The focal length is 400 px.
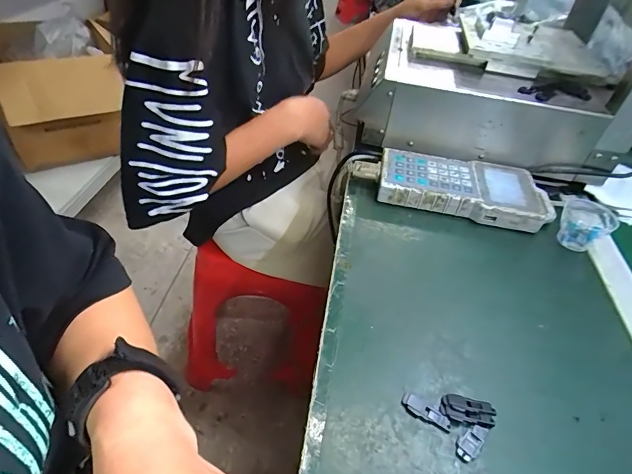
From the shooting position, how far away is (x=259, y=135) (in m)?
0.559

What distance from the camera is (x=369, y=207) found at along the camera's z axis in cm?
50.9

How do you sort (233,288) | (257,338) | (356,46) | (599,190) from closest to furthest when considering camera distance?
(599,190) < (233,288) < (356,46) < (257,338)

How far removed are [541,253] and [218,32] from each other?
0.463 metres

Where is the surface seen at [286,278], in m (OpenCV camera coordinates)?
(-0.058, 0.080, 0.772)

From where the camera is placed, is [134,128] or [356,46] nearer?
[134,128]

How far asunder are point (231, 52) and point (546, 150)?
430mm

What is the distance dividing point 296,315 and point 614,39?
0.824 m

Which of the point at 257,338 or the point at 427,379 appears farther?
the point at 257,338

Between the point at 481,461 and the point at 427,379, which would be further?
the point at 427,379

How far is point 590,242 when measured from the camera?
0.468 metres

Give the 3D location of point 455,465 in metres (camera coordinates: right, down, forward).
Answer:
(0.102, 0.168, 0.291)

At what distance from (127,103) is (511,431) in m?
0.536

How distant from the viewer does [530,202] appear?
19.74 inches

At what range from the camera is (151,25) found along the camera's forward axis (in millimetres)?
453

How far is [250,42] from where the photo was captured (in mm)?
533

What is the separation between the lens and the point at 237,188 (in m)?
0.702

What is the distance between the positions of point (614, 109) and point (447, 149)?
19.7cm

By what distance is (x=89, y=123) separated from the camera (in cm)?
129.0

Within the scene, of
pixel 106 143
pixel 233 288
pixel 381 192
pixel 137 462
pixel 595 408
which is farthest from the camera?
pixel 106 143

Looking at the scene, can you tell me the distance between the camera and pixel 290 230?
0.689 metres

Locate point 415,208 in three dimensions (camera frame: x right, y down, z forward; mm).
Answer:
(126, -37, 501)

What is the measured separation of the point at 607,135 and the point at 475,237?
221 mm
